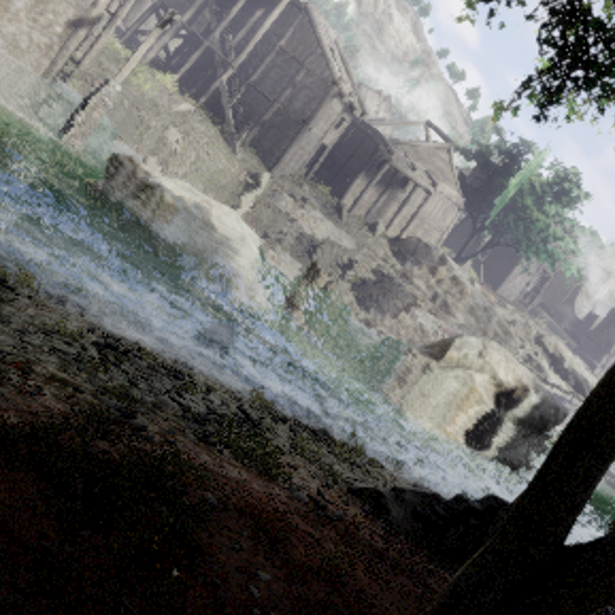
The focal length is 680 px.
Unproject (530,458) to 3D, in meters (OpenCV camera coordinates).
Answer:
(9.63, 6.31, 29.54)

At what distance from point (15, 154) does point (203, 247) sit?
5720mm

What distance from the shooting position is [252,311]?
834 inches

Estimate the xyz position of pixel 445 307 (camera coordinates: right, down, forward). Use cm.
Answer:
(880, -15, 4269)

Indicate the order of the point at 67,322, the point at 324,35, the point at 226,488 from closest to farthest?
the point at 226,488
the point at 67,322
the point at 324,35

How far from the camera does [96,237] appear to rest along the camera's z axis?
17.3 metres

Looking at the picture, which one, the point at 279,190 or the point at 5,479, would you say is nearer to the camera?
the point at 5,479

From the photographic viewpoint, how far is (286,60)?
1562 inches

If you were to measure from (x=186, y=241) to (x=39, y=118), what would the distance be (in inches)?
335

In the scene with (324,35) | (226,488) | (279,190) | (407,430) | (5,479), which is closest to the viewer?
(5,479)

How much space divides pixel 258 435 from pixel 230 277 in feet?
40.9

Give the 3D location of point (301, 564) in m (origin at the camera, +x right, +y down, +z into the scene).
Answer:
(-0.02, 2.06, 5.93)

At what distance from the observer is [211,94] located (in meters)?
38.7

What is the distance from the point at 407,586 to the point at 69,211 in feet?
45.9

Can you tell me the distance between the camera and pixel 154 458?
5.91 metres

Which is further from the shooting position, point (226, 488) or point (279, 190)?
point (279, 190)

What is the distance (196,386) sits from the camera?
33.9 feet

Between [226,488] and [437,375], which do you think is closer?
[226,488]

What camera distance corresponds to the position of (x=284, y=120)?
3938 centimetres

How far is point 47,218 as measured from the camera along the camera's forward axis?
52.2 feet

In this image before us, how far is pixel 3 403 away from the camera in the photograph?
5788 millimetres

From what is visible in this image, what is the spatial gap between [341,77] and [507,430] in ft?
73.5

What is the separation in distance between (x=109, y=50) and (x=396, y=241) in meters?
22.1
